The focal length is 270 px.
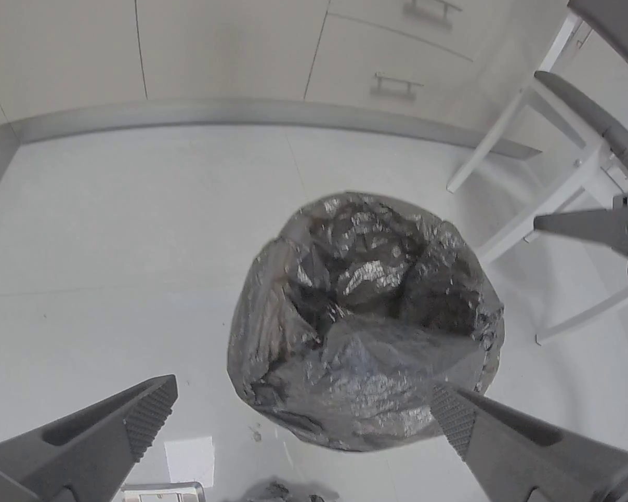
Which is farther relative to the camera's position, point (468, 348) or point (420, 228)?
point (420, 228)

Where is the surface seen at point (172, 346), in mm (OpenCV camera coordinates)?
(-215, 148, 366)

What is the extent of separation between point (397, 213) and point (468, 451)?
239 mm

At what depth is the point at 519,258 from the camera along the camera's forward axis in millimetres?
710

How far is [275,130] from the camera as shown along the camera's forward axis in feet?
2.332

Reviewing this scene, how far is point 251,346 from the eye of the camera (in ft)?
0.568

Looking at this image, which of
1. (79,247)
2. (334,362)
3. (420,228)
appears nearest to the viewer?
(334,362)

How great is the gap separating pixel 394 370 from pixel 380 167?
26.22 inches

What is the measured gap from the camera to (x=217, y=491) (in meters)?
0.277

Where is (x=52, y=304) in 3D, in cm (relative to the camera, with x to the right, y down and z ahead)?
(-44.1, 9.2, 33.0)

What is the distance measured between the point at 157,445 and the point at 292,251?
13.92 inches

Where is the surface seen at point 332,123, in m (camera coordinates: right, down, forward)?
(0.061, -0.388, 0.776)

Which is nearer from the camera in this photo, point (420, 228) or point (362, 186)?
point (420, 228)

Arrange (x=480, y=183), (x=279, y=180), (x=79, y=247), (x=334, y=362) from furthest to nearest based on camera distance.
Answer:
(x=480, y=183) > (x=279, y=180) > (x=79, y=247) > (x=334, y=362)

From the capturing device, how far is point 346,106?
72.0 cm

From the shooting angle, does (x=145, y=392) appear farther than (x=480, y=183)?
No

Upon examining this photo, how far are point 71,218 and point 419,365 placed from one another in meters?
0.630

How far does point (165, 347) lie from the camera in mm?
362

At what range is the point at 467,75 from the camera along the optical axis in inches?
24.98

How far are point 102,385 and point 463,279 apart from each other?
19.69 inches

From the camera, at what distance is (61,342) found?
308mm

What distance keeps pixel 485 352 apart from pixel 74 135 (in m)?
0.940

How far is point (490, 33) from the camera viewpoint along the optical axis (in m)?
0.521
